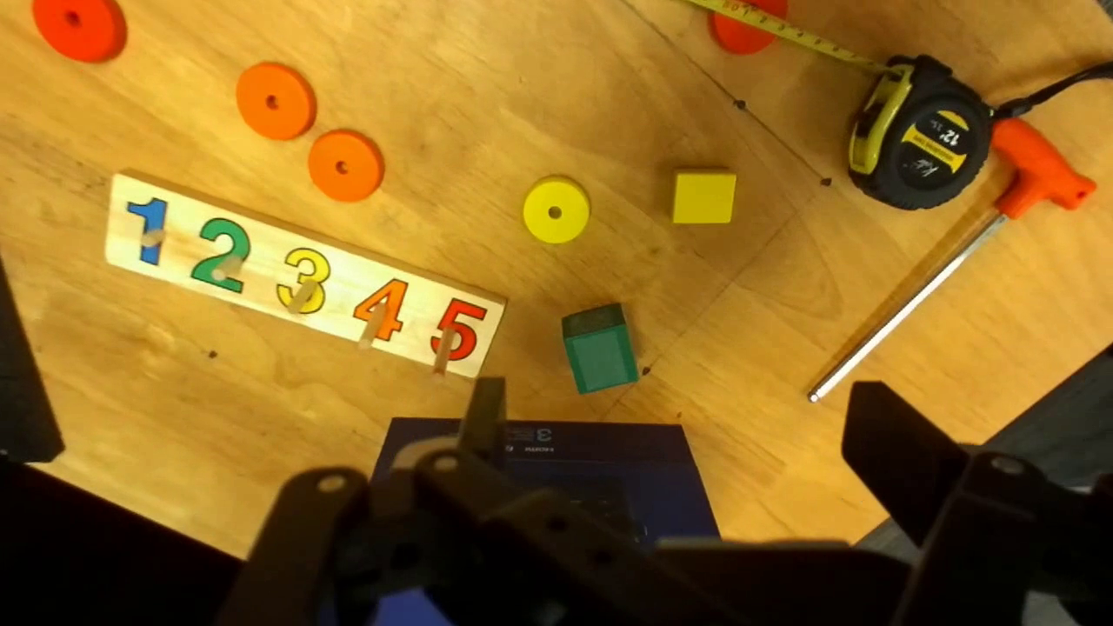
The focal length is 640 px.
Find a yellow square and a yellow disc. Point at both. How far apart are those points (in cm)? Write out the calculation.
Yellow square: at (704, 198), depth ≈ 34.5 cm
Yellow disc: at (557, 230), depth ≈ 35.1 cm
Gap in the image plane ≈ 8.1 cm
Depth gap = 35.1 − 34.5 = 0.6 cm
Straight-line distance = √(gap in the image plane² + depth gap²) = √(8.1² + 0.6²) = 8.1 cm
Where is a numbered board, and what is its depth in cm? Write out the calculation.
Pixel: (263, 268)
Opposite edges: (108, 213), (492, 341)
Apparent size = √((492 − 108)² + (341 − 213)²) = 405 px
Actual size ≈ 21.8 cm
Distance from the camera = focal length × actual size / apparent size = 640 × 21.8 / 405 = 34.4 cm
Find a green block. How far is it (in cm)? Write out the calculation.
Pixel: (603, 358)
Opposite edges: (589, 310), (609, 388)
Apparent size = √((609 − 589)² + (388 − 310)²) = 81 px
Actual size ≈ 4.8 cm
Distance from the camera = focal length × actual size / apparent size = 640 × 4.8 / 81 = 37.9 cm
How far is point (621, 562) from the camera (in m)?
0.084
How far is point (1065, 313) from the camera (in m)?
0.399
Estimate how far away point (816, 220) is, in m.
0.366
